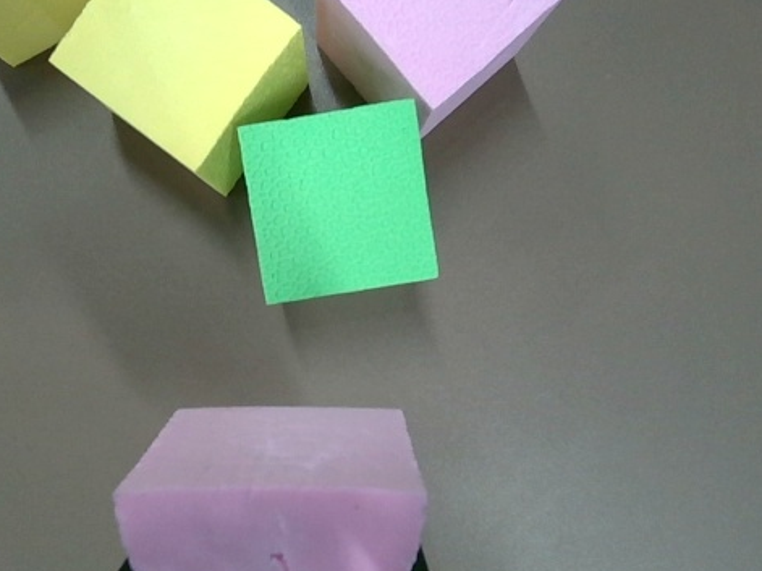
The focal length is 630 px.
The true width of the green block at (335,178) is 5.8 cm.
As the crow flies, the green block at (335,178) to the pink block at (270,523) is 12.7 cm.
